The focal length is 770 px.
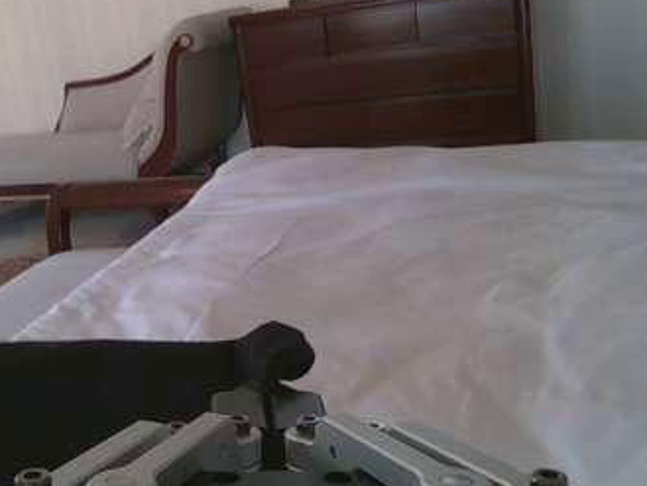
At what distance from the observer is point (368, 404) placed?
71.2cm

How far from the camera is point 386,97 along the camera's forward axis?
3086mm

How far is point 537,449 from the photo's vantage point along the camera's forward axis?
63.9 cm

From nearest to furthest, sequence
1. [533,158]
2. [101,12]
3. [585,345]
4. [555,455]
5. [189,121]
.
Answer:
1. [555,455]
2. [585,345]
3. [533,158]
4. [189,121]
5. [101,12]

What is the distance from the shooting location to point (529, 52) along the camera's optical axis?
9.525 ft

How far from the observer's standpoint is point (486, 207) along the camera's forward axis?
3.858 ft

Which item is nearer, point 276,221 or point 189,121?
point 276,221

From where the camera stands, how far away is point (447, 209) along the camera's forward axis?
118.2 centimetres

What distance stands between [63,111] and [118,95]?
383mm

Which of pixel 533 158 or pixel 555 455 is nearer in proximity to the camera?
pixel 555 455

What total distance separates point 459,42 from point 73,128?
6.774 ft

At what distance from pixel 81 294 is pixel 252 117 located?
226.8 cm

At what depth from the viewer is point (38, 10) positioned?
392.8 centimetres

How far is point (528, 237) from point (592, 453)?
1.505 feet

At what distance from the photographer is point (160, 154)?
10.345 ft

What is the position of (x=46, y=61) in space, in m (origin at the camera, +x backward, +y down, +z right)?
(-4.018, -0.986, -1.504)

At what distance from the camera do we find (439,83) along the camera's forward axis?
3.01 meters

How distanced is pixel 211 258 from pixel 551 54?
2.62 m

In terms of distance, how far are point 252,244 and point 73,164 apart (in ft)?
8.12

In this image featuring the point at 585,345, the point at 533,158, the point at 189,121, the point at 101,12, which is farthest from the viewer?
the point at 101,12

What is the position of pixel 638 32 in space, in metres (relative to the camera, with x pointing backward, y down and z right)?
(-3.229, -0.844, 1.245)

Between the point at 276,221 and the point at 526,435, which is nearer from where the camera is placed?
the point at 526,435

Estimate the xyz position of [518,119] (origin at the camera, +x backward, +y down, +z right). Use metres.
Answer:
(-2.984, -0.466, 0.718)
